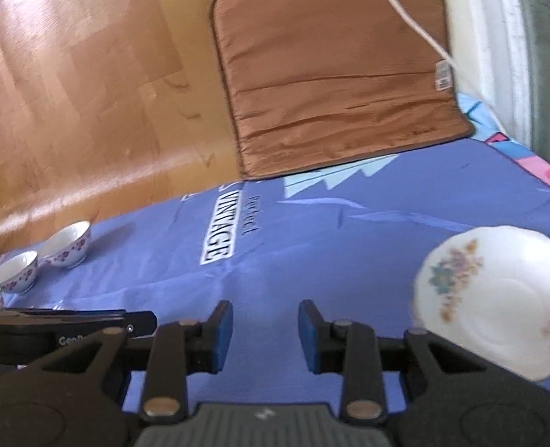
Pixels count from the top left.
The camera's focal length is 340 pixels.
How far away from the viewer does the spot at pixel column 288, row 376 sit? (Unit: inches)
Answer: Roughly 7.8 in from the viewpoint.
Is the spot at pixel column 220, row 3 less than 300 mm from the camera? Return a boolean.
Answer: false
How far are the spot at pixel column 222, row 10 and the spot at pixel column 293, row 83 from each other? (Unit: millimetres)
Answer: Estimated: 159 mm.
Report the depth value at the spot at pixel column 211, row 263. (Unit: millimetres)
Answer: It's about 334 mm away.
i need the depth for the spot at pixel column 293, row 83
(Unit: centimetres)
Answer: The camera is 49.6 cm from the spot at pixel column 293, row 83.
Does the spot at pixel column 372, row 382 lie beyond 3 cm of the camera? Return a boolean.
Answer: true
